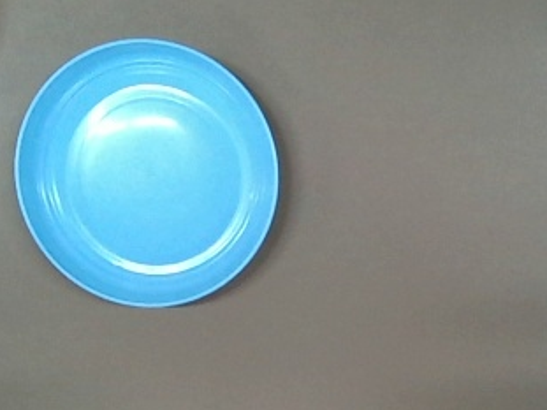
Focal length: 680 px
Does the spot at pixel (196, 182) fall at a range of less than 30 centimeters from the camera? nope
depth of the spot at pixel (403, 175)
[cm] approx. 52.9 centimeters
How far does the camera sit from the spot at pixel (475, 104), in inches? approx. 20.5 inches
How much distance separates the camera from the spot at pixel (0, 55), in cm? approx. 54.7 centimeters
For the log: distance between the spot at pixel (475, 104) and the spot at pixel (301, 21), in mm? approx. 145 millimeters
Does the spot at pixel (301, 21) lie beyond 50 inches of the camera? nope
